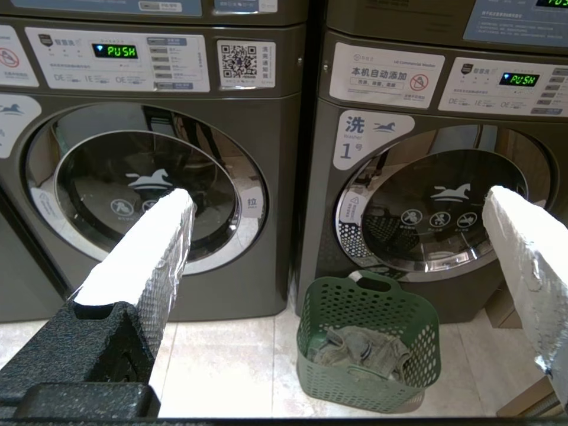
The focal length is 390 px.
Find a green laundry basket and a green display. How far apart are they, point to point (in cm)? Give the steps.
Green laundry basket: pixel (394, 312), depth ≈ 119.0 cm
Green display: pixel (106, 51), depth ≈ 65.1 cm
Difference in the image plane ≈ 84.2 cm
Depth difference = 119.0 - 65.1 = 53.9 cm
Distance = √(difference in the image plane² + depth difference²) = √(84.2² + 53.9²) = 100.0 cm
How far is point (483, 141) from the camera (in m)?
0.816
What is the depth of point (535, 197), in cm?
94.8
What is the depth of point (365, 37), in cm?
65.7
